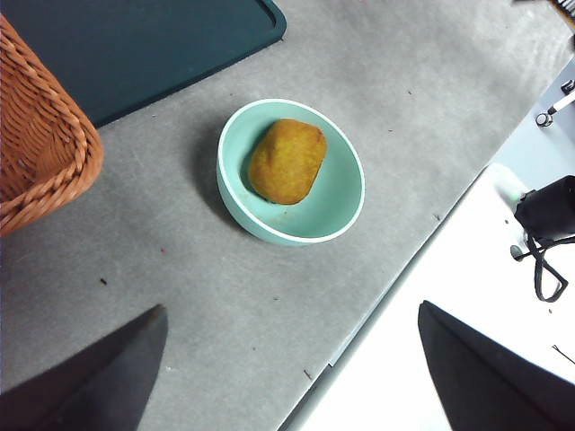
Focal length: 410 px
Input: To put the wicker basket at [50, 145] at the image centre by sliding the object itself, should it move right or left?
Output: Right.
Input: If this image were projected onto a see-through screen, is the wicker basket at [50, 145] on the right or left for viewers on the projector's side?
Output: Left.
